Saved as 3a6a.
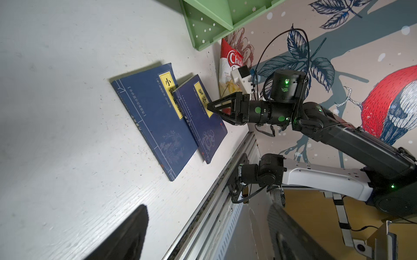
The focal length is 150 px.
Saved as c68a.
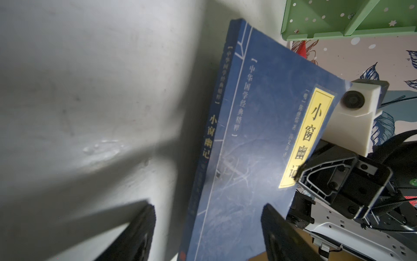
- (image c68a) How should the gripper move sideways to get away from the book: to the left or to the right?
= left
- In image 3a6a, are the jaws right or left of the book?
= right
